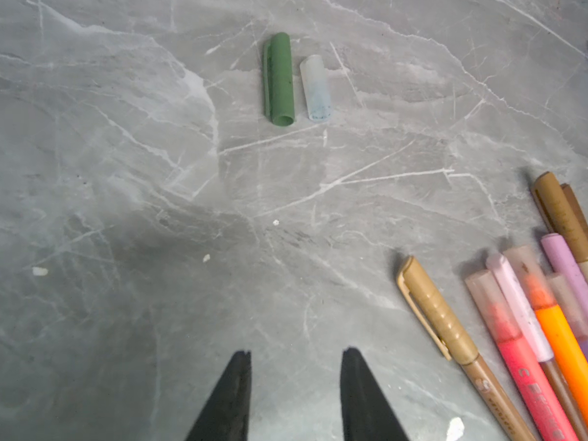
If this image is rotated 90 degrees counterclockwise, would the tan pen @ column 551, row 199 end up above or below the gripper? above
To slide the translucent cap @ column 482, row 284 away from the centre of the photo, which side of it should I push, right or left? left
